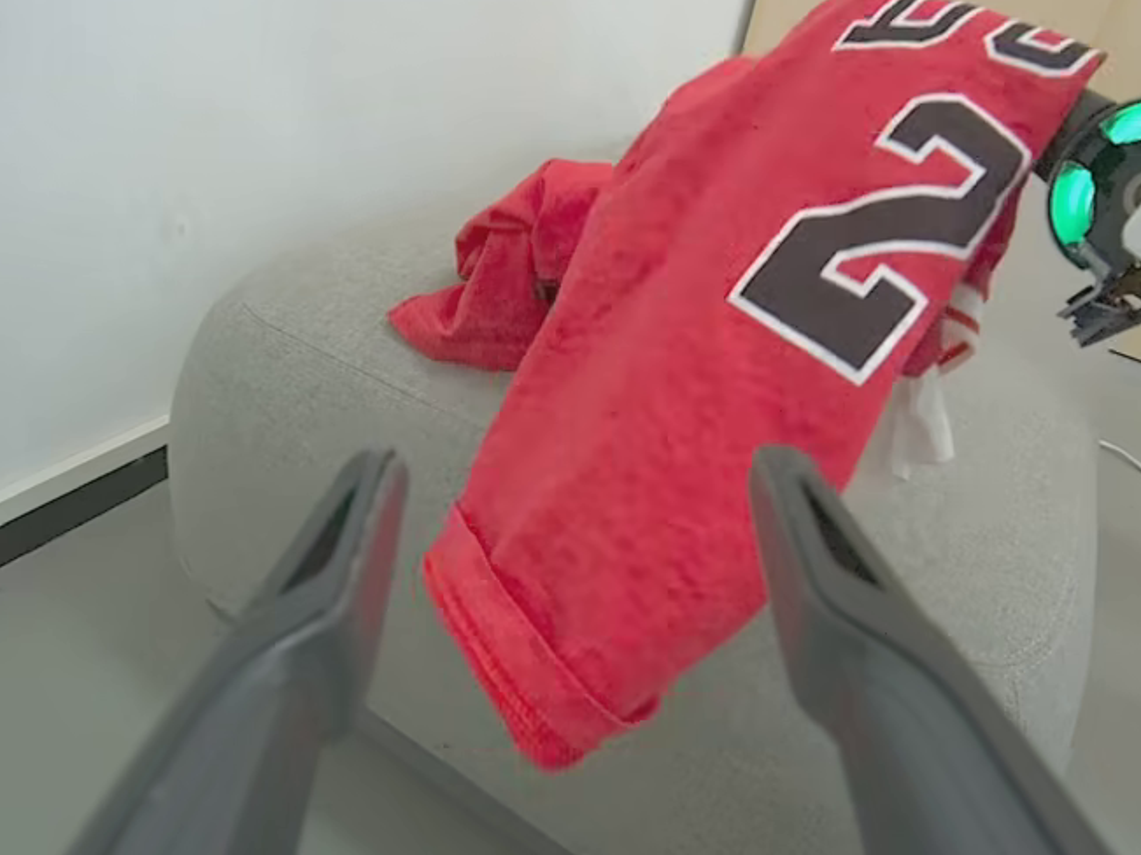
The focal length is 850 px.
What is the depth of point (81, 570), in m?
0.738
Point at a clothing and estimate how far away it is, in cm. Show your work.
Location: (661, 353)
Endpoints: (440, 616), (967, 4)
Size in pixels = sqrt((967 - 440)**2 + (616 - 4)**2) = 808 px
True size ~ 24.1 cm
Distance = focal length * true size / size in pixels = 850 * 24.1 / 808 = 25.4 cm
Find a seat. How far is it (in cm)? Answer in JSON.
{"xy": [260, 386], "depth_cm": 51.0}
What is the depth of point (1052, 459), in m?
0.501
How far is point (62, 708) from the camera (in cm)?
62.6
